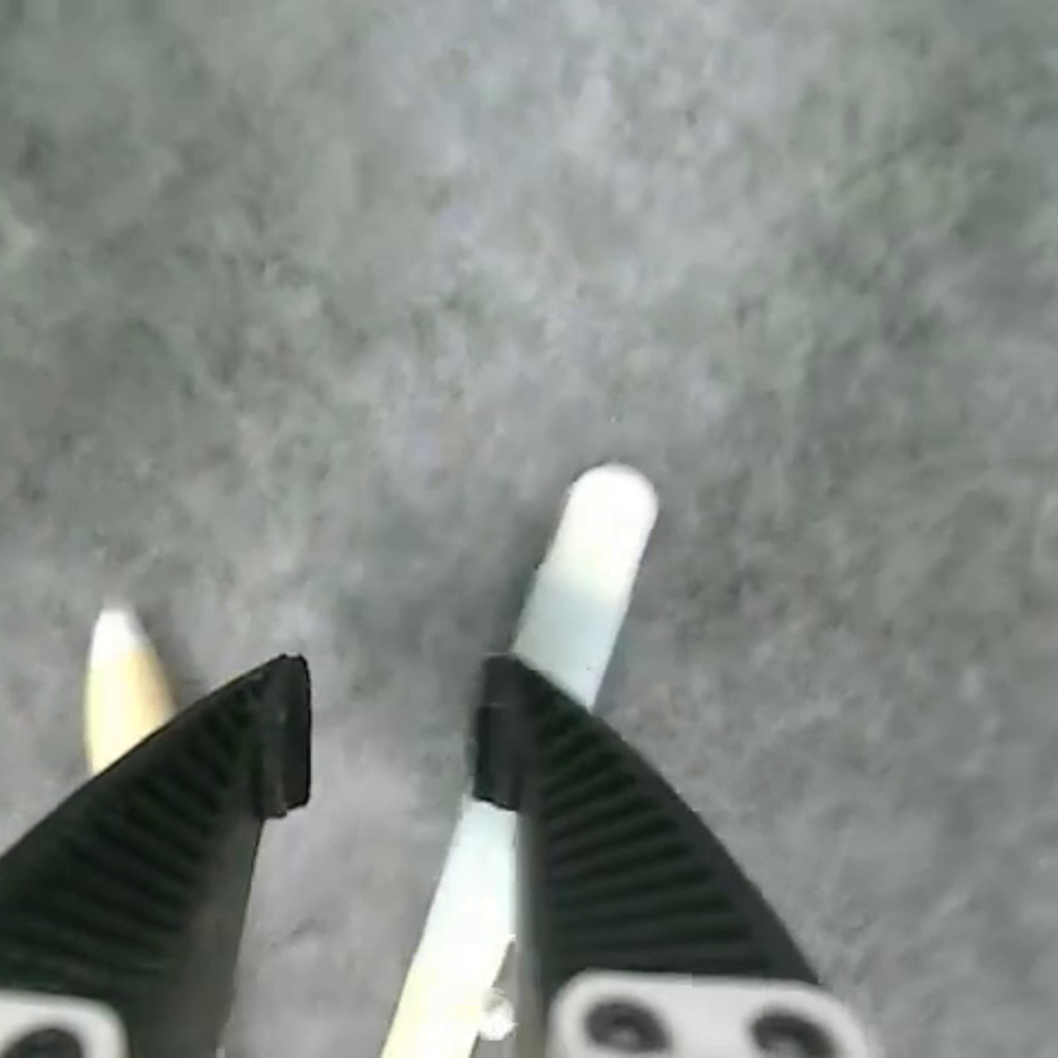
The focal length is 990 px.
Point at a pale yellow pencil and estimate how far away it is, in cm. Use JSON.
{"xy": [120, 684], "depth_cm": 13.0}
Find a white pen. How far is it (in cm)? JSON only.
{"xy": [563, 607], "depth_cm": 13.4}
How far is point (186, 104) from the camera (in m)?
0.119
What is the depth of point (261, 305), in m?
0.125
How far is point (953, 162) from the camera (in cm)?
13.1
